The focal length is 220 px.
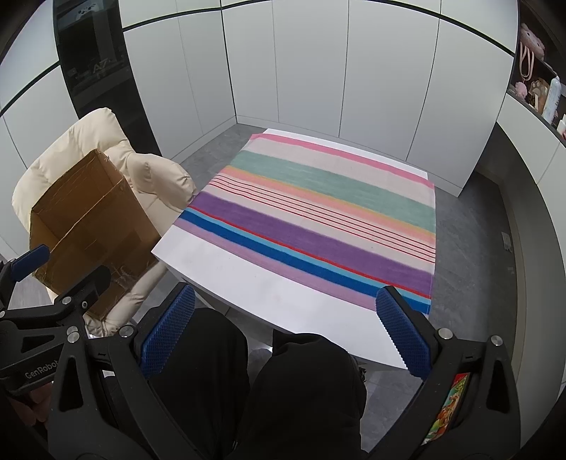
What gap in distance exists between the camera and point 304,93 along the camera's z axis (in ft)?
4.074

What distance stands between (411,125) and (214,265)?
1.243m

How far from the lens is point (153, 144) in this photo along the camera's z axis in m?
1.137

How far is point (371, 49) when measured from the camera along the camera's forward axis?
0.809 m

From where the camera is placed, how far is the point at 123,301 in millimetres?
390

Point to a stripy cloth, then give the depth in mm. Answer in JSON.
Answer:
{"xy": [318, 212], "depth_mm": 463}

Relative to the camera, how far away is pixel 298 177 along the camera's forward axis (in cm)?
53.8

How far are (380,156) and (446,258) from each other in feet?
2.296

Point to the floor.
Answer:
[471, 248]

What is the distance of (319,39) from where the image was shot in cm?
90.5

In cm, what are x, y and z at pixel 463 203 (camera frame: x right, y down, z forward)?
(119.6, -12.7, 107.7)

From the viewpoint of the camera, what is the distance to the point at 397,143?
3.780 ft

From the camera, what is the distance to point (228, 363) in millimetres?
271

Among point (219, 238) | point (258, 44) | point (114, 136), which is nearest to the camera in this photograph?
point (219, 238)

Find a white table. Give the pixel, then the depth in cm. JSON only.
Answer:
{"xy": [255, 290], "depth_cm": 36.2}

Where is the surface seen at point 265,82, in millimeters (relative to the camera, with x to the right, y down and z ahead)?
(-125, -989, 1309)

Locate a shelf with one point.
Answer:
[538, 88]

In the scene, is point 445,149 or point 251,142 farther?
point 445,149

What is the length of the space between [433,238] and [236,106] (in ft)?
5.661

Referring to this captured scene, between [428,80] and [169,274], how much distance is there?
1.619 meters

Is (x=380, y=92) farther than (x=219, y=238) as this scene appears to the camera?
Yes
